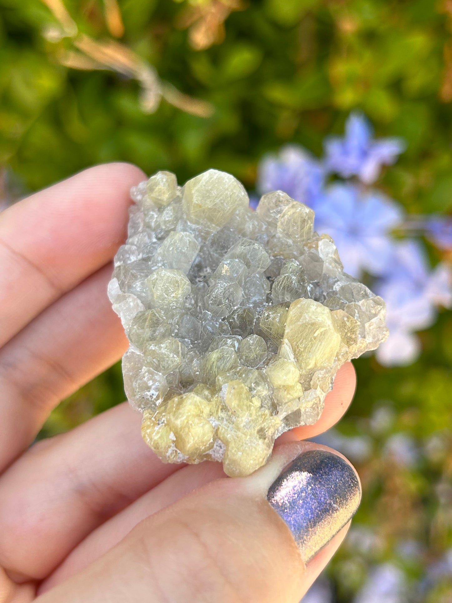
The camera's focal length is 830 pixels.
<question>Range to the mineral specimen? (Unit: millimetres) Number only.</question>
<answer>120</answer>
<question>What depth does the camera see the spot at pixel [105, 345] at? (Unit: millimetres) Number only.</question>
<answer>151</answer>
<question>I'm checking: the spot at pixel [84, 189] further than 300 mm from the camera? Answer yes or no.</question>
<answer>no</answer>
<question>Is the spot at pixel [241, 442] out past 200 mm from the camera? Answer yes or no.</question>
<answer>no</answer>
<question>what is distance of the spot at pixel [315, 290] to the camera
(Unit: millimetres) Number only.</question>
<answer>124</answer>
